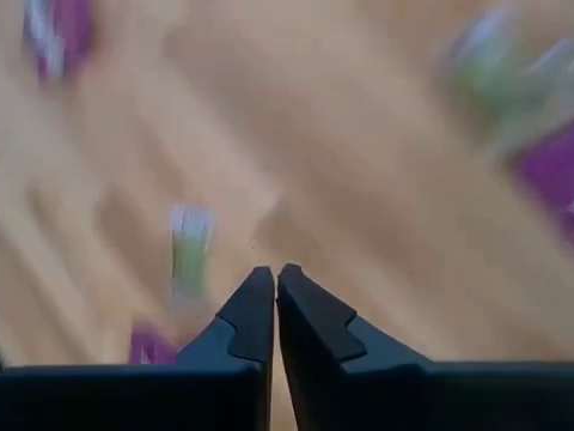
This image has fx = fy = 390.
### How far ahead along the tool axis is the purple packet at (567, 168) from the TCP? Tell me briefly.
Around 8.8 cm to go.

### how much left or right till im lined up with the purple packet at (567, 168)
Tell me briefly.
From here, 14.8 cm to the right.

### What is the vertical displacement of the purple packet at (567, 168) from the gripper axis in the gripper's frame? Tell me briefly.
Approximately 1.2 cm up.

